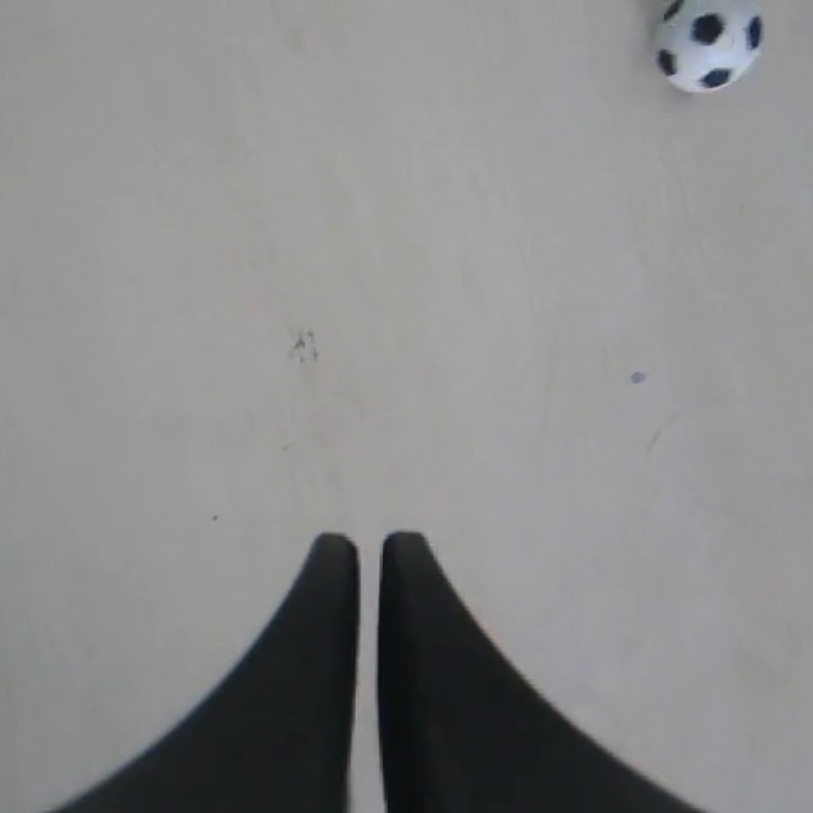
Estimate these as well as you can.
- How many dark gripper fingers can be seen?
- There are two dark gripper fingers.
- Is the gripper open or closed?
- Nearly closed, with a narrow gap
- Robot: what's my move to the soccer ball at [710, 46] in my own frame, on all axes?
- 12.7 centimeters to the right / 7.6 centimeters up / 23.4 centimeters forward
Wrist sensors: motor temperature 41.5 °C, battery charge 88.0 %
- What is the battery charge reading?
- 88.0 %
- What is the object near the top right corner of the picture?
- A small soccer ball
